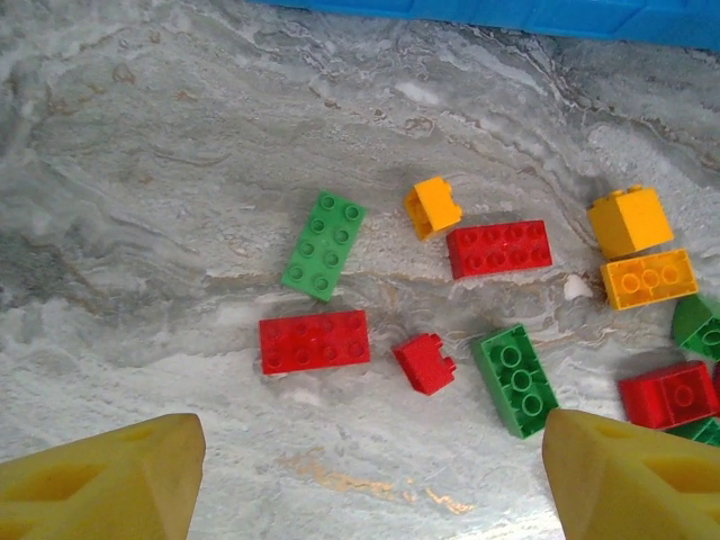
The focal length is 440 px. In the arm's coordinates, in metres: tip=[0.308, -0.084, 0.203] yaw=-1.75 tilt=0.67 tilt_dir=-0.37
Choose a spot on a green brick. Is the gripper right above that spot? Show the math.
Green brick: at (313, 270)
Going straight down, the gripper lands at: (327, 389)
Gap right in the image ≈ -0.011 m
Gap up in the image ≈ 0.070 m
Image right, in the arm's axes = (cos(yaw), sin(yaw)) = (cos(-1.75), sin(-1.75)) = (-0.178, -0.984)
Image up, in the arm's axes = (-sin(yaw), cos(yaw)) = (0.984, -0.178)
Move = gap right * image right + gap up * image up = -0.011 * (-0.178, -0.984) + 0.070 * (0.984, -0.178) = (0.071, -0.002) m
New position = tip + move = (0.308, -0.084) + (0.071, -0.002) = (0.379, -0.086) m
Distance to move = sqrt(0.071^2 + (-0.002)^2) = 0.071 m
Lined up (within 0.02 m)? 0.071 >= 0.02, so no
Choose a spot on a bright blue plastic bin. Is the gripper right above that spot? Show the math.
Bright blue plastic bin: at (683, 23)
Going straight down, the gripper lands at: (327, 389)
Gap right in the image ≈ 0.245 m
Gap up in the image ≈ 0.249 m
Image right, in the arm's axes = (cos(yaw), sin(yaw)) = (cos(-1.75), sin(-1.75)) = (-0.178, -0.984)
Image up, in the arm's axes = (-sin(yaw), cos(yaw)) = (0.984, -0.178)
Move = gap right * image right + gap up * image up = 0.245 * (-0.178, -0.984) + 0.249 * (0.984, -0.178) = (0.201, -0.285) m
New position = tip + move = (0.308, -0.084) + (0.201, -0.285) = (0.509, -0.369) m
Distance to move = sqrt(0.201^2 + (-0.285)^2) = 0.349 m
Lined up (within 0.02 m)? 0.349 >= 0.02, so no
